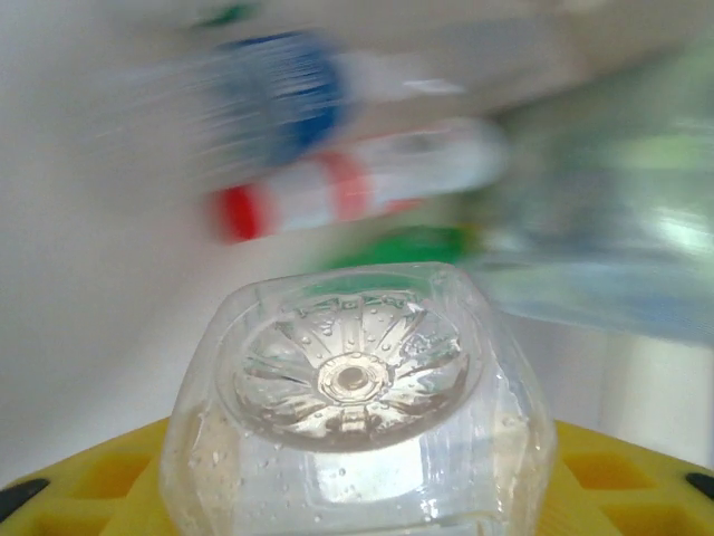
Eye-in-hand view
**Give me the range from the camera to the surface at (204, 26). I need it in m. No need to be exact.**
0.22 m

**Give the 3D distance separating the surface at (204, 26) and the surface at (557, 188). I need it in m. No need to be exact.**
0.25 m

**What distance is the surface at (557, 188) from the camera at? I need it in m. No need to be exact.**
0.32 m

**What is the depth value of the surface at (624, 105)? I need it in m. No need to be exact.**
0.28 m

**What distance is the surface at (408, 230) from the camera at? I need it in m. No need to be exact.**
0.31 m

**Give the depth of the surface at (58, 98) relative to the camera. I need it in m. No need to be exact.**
0.20 m

